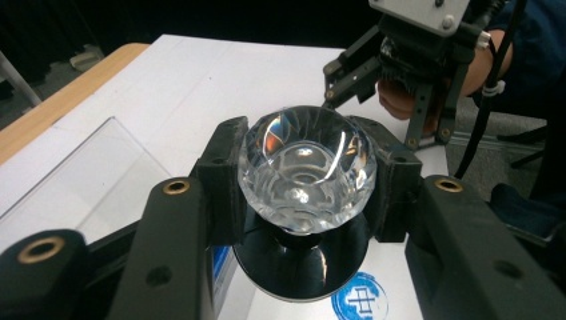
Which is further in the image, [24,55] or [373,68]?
[24,55]

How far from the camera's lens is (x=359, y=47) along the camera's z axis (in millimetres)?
229

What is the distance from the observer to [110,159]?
24.9cm

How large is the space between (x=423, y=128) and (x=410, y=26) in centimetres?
7.5

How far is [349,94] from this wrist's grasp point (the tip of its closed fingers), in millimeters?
145

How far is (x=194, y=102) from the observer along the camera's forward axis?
0.409 meters

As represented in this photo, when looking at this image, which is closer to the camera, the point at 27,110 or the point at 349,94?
the point at 349,94

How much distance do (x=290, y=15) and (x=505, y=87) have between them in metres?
0.673

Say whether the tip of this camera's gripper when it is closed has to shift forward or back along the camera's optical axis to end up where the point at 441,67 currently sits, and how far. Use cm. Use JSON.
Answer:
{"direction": "forward", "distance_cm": 9.4}

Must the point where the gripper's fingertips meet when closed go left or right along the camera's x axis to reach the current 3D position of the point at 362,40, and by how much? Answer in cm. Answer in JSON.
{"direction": "right", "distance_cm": 5.8}

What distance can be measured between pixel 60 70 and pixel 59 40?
0.185m

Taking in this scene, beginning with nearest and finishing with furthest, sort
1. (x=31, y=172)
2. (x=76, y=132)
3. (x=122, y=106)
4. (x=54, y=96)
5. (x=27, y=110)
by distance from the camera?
(x=31, y=172) → (x=76, y=132) → (x=122, y=106) → (x=54, y=96) → (x=27, y=110)

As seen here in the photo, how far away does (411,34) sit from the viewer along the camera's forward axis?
179 millimetres

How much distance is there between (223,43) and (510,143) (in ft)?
4.349

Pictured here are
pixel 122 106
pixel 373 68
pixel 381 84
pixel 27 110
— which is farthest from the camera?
pixel 27 110

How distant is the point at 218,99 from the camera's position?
1.348 feet

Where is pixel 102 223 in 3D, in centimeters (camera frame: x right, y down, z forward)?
(-17.5, 6.1, 27.7)

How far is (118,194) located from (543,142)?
1.599 metres

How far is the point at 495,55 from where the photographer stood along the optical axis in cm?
23.9

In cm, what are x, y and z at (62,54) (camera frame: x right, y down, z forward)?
(-146.9, -70.8, 190.6)

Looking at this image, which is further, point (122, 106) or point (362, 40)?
point (122, 106)

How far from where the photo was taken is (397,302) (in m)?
0.219

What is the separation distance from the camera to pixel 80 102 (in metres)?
0.445

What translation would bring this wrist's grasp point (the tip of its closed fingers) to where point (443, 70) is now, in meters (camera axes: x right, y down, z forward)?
(0.110, -0.060, 0.098)

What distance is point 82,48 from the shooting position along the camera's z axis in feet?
6.530

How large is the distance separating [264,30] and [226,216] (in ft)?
3.063

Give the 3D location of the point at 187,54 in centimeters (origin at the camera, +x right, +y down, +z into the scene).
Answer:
(-16.8, -18.7, 50.5)
